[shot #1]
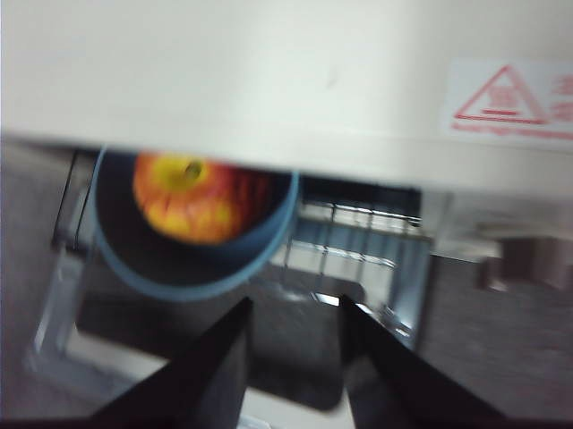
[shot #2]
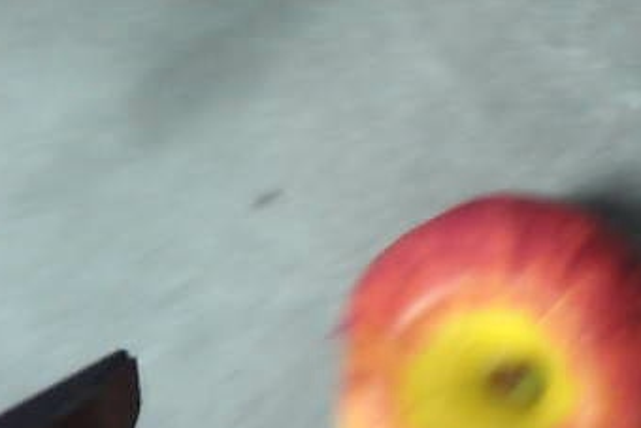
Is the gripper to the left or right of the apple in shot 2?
left
